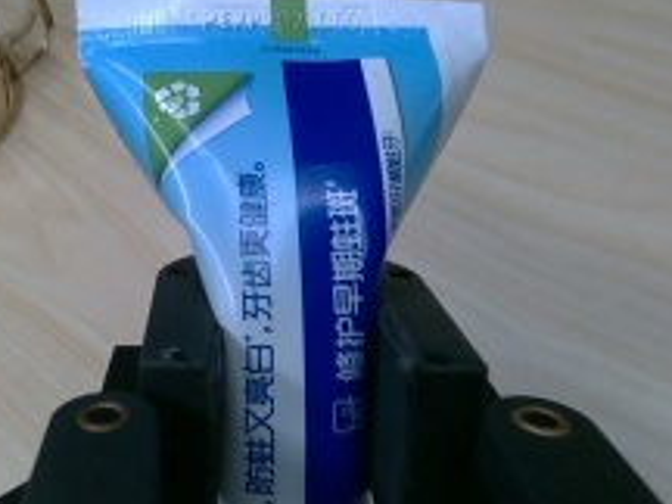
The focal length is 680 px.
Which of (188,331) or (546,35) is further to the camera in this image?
(546,35)

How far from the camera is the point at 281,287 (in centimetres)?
8.2

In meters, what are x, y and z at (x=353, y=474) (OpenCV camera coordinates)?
(0.002, 0.028, 0.086)

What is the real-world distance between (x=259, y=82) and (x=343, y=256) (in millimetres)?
24

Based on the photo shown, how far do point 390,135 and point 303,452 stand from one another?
0.133 ft

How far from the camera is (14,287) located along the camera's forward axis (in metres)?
0.234

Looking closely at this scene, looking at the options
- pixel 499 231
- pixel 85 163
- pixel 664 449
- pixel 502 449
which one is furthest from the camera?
pixel 85 163

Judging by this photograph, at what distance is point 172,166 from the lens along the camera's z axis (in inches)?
3.22

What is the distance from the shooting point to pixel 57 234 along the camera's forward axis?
24.5 cm

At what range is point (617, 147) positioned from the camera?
0.786 feet

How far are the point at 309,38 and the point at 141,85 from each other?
0.022m

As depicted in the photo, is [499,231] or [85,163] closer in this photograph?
[499,231]

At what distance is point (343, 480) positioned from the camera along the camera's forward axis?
8.5 cm

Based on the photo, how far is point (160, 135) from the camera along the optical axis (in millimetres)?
82

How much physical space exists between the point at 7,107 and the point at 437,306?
24.8 centimetres

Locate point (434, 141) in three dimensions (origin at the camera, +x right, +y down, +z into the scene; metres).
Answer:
(0.012, -0.014, 0.090)

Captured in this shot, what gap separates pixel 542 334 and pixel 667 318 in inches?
1.30

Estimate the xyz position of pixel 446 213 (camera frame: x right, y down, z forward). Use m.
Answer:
(0.035, -0.013, 0.233)

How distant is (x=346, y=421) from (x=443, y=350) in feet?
0.053

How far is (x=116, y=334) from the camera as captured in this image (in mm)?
220

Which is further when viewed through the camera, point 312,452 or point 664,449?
point 664,449

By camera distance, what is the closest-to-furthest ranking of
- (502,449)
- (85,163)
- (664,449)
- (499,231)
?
(502,449) → (664,449) → (499,231) → (85,163)

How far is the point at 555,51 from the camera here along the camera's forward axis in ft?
0.868
